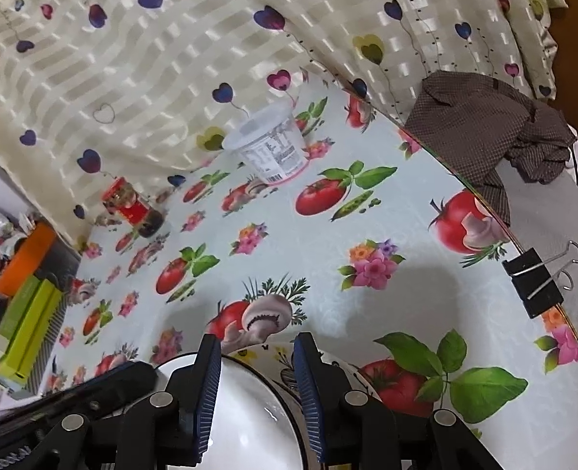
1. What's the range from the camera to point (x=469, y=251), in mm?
I'd say 207 mm.
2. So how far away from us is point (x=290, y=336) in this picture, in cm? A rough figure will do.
Point (x=290, y=336) sits about 24 cm away.
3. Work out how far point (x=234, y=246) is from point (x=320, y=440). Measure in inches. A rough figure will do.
It's about 13 in.
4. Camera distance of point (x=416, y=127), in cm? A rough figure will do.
I'd estimate 57 cm.
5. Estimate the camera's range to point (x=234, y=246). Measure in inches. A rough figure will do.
It's 15 in away.
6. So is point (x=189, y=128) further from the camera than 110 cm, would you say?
nope
